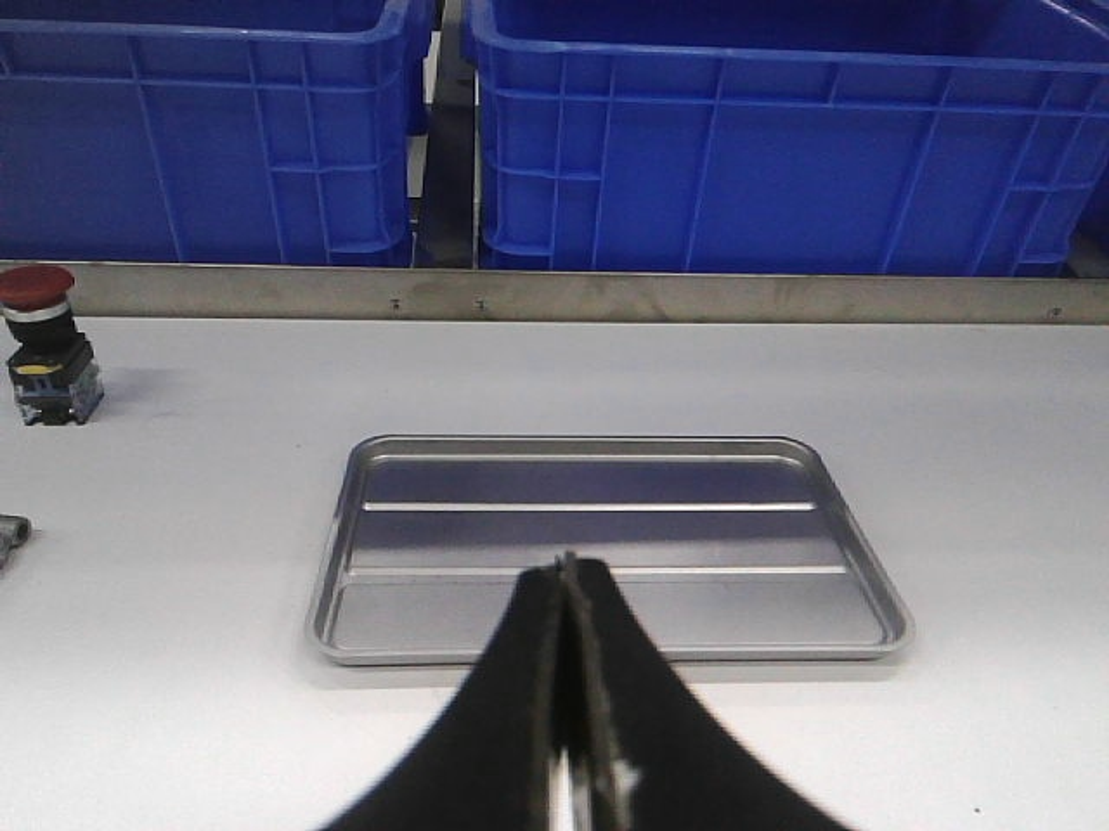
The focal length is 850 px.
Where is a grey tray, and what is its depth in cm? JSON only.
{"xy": [733, 546], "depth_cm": 38.6}
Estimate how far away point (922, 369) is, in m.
0.546
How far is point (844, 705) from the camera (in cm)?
31.5
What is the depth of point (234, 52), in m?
0.476
